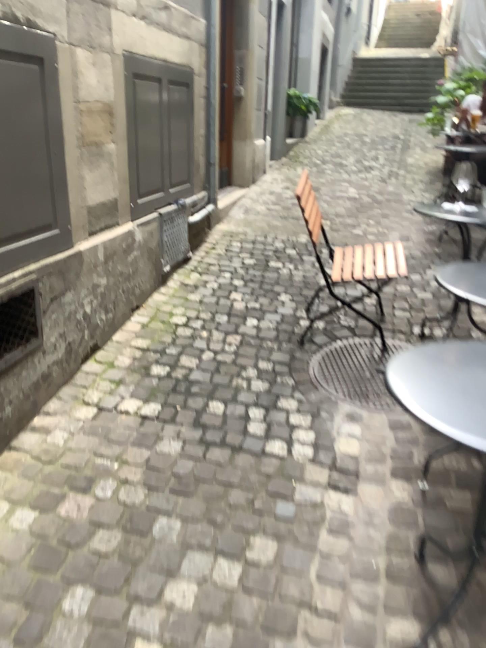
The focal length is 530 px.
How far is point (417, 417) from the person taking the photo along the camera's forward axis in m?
1.11

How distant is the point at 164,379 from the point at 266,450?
0.68m

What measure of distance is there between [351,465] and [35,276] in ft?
4.83

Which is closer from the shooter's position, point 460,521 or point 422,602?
point 422,602

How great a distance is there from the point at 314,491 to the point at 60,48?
1.98m

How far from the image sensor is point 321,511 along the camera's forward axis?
1.88 metres

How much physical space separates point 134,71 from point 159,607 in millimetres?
2501

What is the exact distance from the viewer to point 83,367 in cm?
261

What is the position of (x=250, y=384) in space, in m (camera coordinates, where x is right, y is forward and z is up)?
(0.04, 2.60, -0.33)

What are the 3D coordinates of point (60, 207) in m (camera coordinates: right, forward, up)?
(-0.77, 2.25, 0.46)

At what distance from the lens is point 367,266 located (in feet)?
9.45

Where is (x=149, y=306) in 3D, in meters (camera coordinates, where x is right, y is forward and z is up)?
(-0.56, 3.24, 0.06)

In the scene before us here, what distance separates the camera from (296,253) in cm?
424

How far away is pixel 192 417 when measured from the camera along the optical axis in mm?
2338

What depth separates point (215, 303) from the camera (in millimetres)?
3346

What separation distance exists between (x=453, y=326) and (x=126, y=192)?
6.87 feet

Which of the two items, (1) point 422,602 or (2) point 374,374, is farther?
(2) point 374,374

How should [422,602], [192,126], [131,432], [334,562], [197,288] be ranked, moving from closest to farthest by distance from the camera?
[422,602] → [334,562] → [131,432] → [197,288] → [192,126]

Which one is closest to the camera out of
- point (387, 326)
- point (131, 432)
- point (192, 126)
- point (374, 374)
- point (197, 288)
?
point (131, 432)

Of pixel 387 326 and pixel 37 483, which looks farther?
pixel 387 326

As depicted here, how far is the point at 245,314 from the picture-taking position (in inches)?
128

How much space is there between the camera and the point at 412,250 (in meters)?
4.38

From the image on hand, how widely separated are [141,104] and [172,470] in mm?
1998
